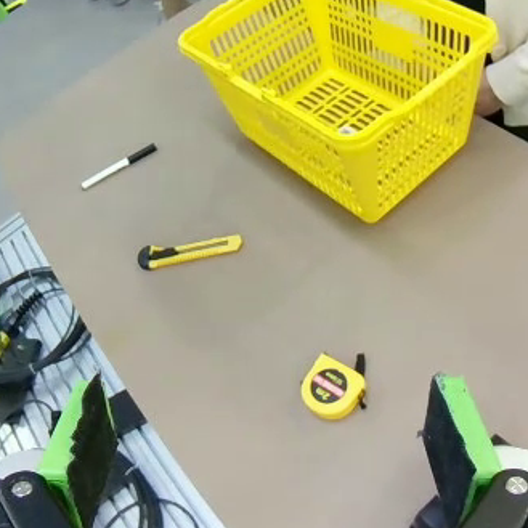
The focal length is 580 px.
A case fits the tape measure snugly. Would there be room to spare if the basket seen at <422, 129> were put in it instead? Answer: no
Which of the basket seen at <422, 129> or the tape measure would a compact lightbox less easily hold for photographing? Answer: the basket
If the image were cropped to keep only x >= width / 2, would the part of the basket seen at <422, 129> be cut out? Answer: no
